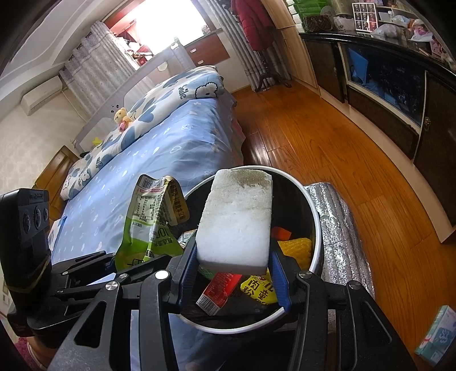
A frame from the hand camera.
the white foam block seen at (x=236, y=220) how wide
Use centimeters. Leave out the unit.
5.0

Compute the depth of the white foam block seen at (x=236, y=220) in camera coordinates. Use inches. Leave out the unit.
4.8

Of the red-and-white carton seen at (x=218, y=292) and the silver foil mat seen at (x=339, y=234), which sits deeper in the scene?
silver foil mat

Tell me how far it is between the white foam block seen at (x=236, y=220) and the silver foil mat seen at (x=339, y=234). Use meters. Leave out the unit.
0.399

